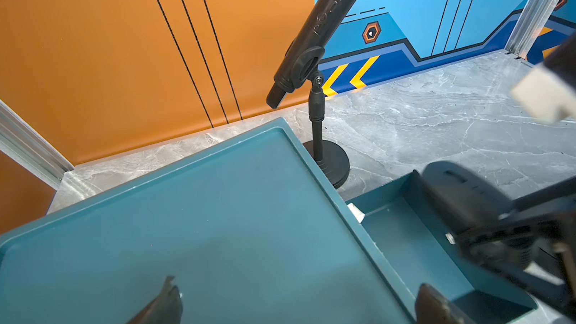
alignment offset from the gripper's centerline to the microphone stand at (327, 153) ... 2.0 inches right / 4.2 inches down
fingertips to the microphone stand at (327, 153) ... 14.5 inches
